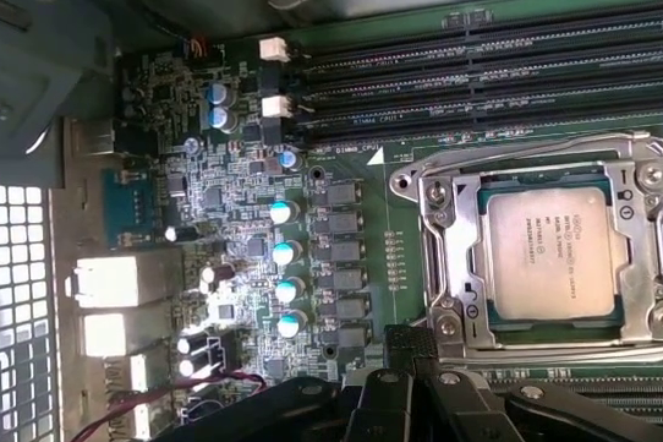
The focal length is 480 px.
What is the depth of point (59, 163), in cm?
16.8
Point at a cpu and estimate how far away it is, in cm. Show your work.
Pixel: (551, 255)
Edges: (545, 189), (553, 320)
Size in the image = √((553 - 545)² + (320 - 189)²) = 131 px
True size ≈ 4.3 cm
Depth = focal length · true size / size in the image = 480 · 4.3 / 131 = 15.8 cm
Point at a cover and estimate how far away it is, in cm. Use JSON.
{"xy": [469, 260], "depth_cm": 16.4}
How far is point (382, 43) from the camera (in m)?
0.176
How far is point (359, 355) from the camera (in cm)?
17.7
